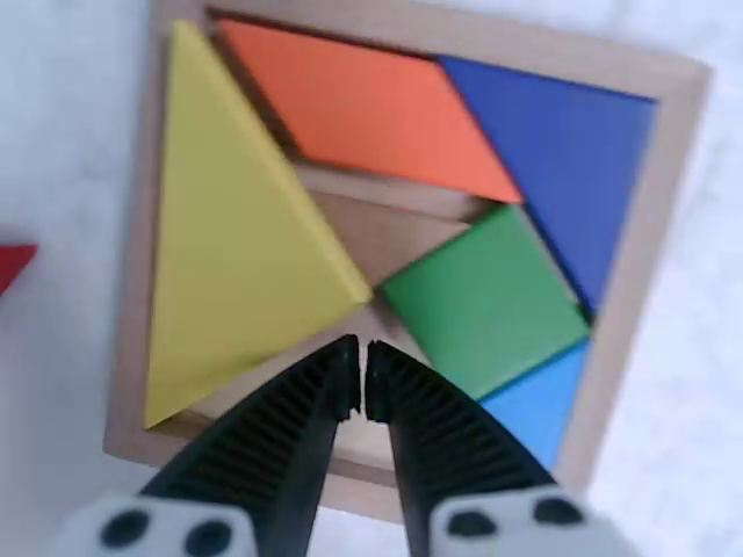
If the yellow triangle at pixel (257, 275) shifted slightly right in the frame, would the horizontal distance between the yellow triangle at pixel (257, 275) and the green square shrink?
a: no b: yes
b
Splitting the image down the middle, would the right piece hold less or more of the yellow triangle at pixel (257, 275) than the left piece?
a: less b: more
a
Would you need to subtract from the green square's x-coordinate to reach the centre's x?
a: yes b: no
a
